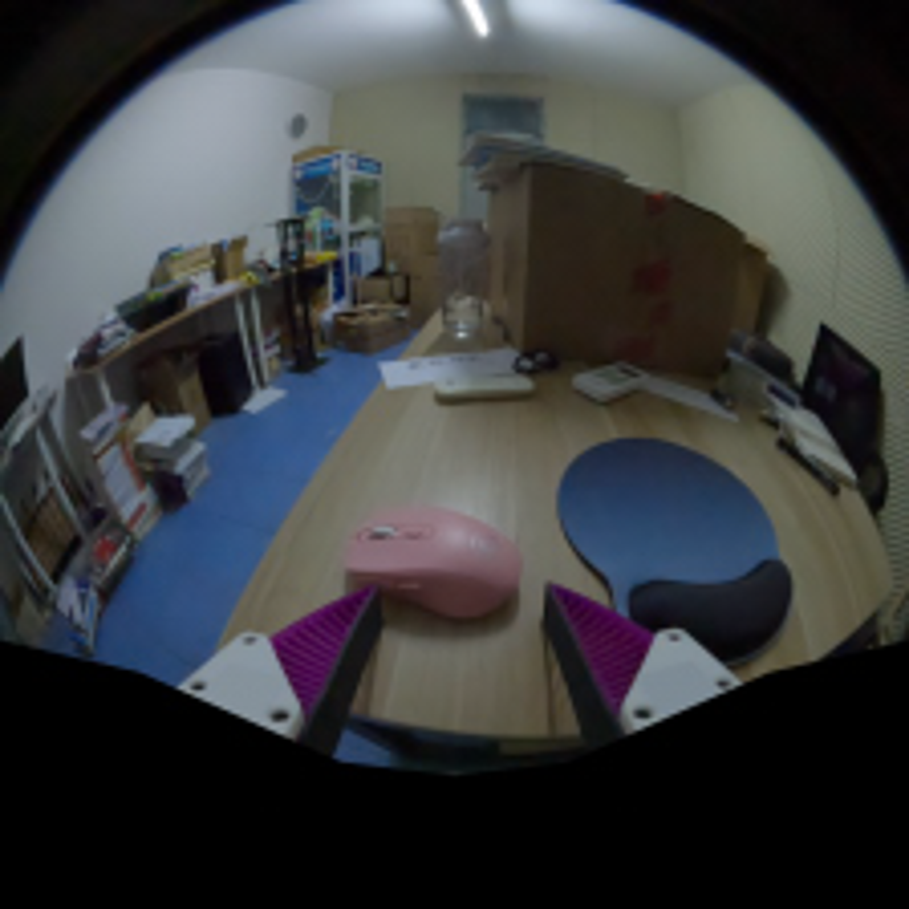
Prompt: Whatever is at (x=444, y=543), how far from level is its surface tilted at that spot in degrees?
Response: 1

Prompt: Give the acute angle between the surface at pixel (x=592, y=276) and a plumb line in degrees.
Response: 1

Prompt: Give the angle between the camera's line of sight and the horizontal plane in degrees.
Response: 36

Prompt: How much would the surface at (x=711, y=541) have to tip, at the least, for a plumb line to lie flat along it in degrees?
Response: 90

